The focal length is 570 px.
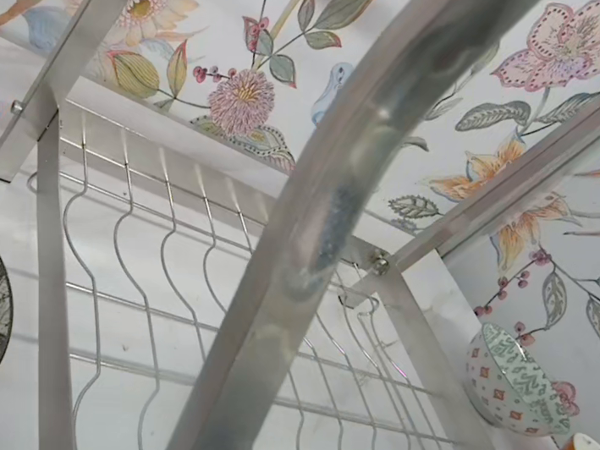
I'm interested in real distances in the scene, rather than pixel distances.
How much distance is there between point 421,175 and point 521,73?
0.609 feet

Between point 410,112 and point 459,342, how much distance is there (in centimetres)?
67.2

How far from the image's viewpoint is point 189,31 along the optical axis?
59.0cm

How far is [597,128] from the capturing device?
0.904 m

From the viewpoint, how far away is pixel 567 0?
2.507 ft

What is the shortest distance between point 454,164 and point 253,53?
39.8 cm

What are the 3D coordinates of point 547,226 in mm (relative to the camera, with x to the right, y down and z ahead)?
(344, -4, 947)

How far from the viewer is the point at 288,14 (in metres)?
0.632

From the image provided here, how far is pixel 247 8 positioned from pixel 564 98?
499mm

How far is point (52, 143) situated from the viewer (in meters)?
0.327

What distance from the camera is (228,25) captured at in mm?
607

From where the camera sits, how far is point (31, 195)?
368mm

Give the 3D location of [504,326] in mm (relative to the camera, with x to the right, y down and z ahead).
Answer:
(283, 134, 946)

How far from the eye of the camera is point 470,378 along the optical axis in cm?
68.0

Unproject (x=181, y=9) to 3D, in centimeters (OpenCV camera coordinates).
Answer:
(-12.5, -21.0, 56.8)

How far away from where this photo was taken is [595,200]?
0.914 meters
